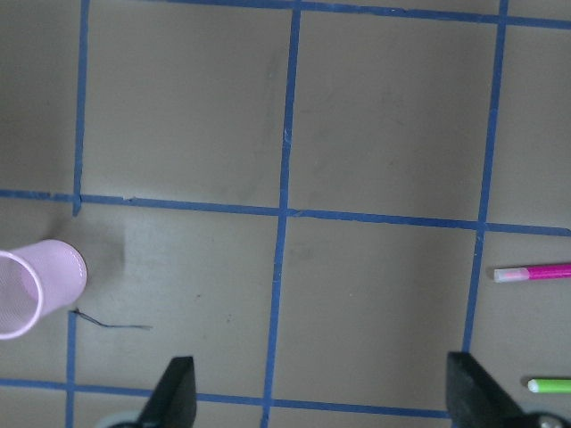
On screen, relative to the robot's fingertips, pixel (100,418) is lower.
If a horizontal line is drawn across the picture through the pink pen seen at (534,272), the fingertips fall below it.
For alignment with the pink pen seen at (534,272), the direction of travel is right.
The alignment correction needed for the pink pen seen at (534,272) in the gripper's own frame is 28.0 cm to the right and 4.8 cm down.
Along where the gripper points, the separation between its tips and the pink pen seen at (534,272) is 32.7 cm.
